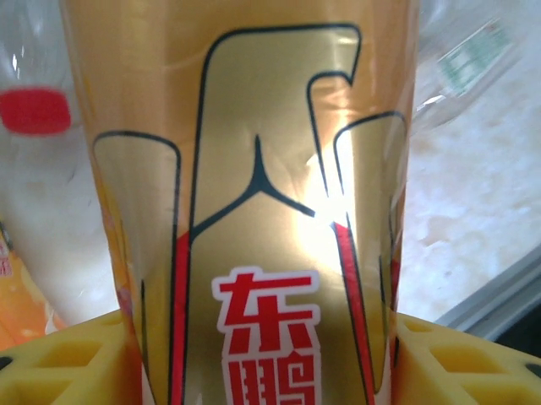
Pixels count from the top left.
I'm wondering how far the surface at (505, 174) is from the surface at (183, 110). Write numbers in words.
fifteen inches
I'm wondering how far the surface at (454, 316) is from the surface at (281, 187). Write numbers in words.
thirteen inches
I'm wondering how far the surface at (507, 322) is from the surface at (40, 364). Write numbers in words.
sixteen inches
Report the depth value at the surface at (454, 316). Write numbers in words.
twelve inches
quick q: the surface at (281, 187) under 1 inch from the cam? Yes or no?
no
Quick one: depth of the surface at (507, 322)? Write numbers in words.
thirteen inches
